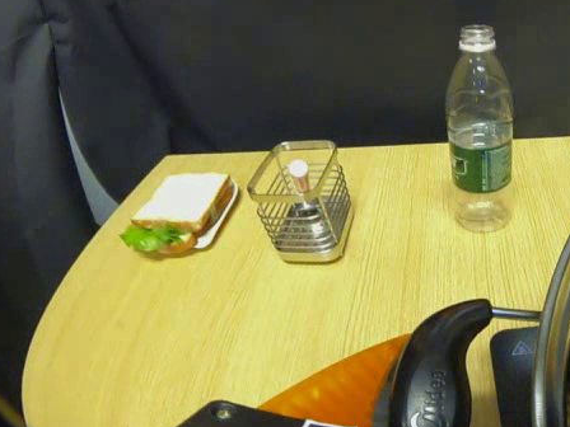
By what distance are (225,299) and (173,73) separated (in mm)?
502

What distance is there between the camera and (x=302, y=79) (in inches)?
25.75

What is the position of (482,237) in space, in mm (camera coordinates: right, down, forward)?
(207, 33, 392)

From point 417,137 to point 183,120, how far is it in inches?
18.98

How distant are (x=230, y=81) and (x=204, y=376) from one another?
54.8 centimetres

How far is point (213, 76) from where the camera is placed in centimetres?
71.0

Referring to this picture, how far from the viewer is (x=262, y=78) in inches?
26.73

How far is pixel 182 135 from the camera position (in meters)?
0.85

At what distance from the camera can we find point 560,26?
41.2 cm

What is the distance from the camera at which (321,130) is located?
28.71 inches

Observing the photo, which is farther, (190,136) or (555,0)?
(190,136)

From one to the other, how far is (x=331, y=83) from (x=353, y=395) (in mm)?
618

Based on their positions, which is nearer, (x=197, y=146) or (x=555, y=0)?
(x=555, y=0)

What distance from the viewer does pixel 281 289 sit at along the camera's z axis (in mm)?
428

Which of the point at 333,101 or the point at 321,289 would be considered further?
the point at 333,101

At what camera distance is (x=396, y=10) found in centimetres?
50.6

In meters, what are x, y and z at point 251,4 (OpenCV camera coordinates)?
(-0.088, -0.356, 0.573)
